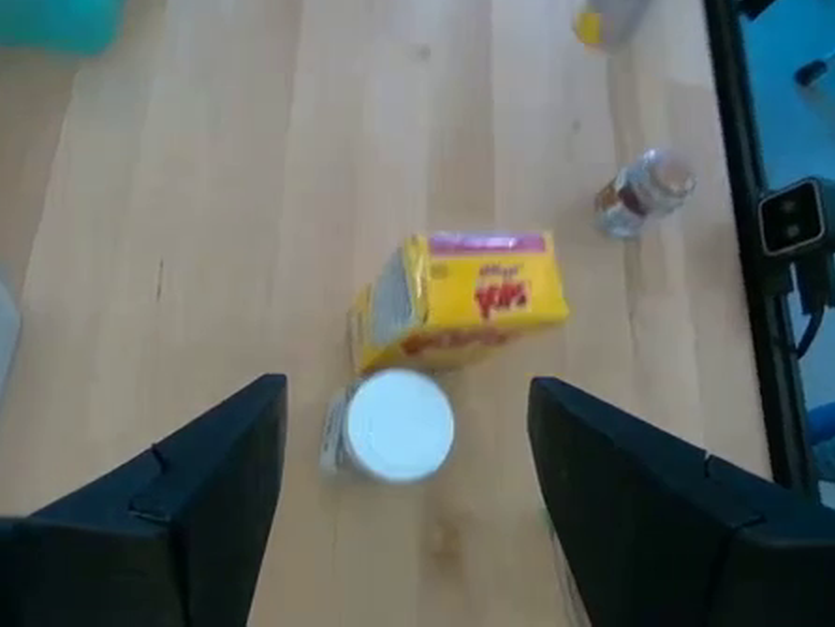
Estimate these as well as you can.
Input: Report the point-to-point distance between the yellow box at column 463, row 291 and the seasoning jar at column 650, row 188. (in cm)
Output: A string stretched from the yellow box at column 463, row 291 to the seasoning jar at column 650, row 188 would measure 19.9 cm.
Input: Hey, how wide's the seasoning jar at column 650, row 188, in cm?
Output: Side to side, the width of the seasoning jar at column 650, row 188 is about 3.7 cm.
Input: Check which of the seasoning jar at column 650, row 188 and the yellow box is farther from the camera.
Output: Of the seasoning jar at column 650, row 188 and the yellow box, the one farther from the camera is the seasoning jar.
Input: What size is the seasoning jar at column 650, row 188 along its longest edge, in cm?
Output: The actual length of the seasoning jar at column 650, row 188 is close to 6.3 cm.
